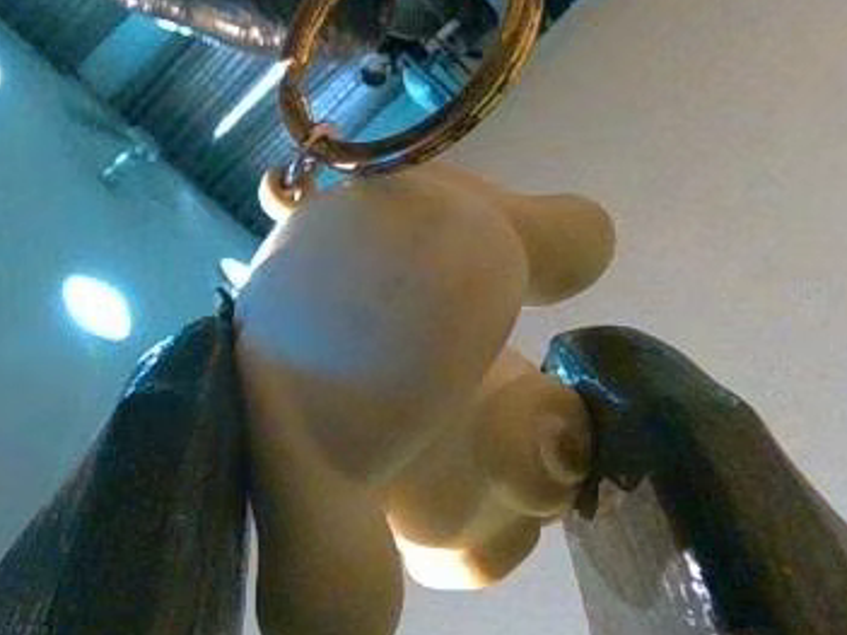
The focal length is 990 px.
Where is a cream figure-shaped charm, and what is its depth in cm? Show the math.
Pixel: (411, 445)
Edge pixels: (247, 404), (587, 444)
Apparent size = sqrt((587 - 247)^2 + (444 - 404)^2) = 342 px
Actual size ≈ 3.0 cm
Distance from the camera = focal length * actual size / apparent size = 990 * 3.0 / 342 = 8.7 cm
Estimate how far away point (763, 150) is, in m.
0.53
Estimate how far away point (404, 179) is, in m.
0.09
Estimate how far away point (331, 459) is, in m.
0.08
